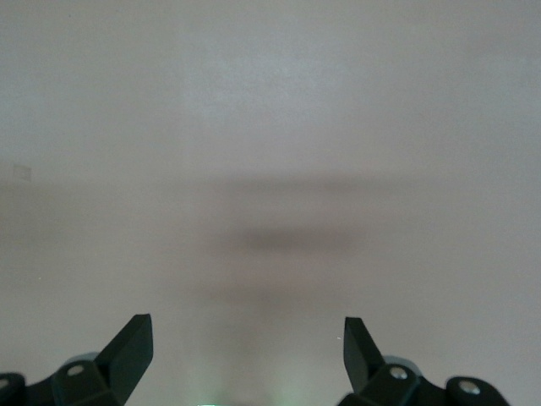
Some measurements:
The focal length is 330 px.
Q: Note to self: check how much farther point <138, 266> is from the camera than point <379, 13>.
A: The gap is 94 mm.
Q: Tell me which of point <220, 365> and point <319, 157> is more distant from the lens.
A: Point <220, 365> is further away.
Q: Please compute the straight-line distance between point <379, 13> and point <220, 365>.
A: It comes to 656 mm.
